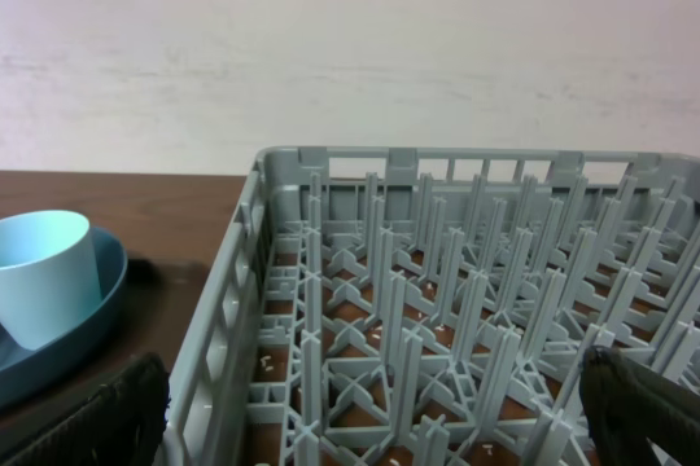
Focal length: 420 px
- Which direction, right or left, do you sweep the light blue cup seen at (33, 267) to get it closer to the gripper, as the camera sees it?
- Right.
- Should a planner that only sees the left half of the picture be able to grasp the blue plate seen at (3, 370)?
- Yes.
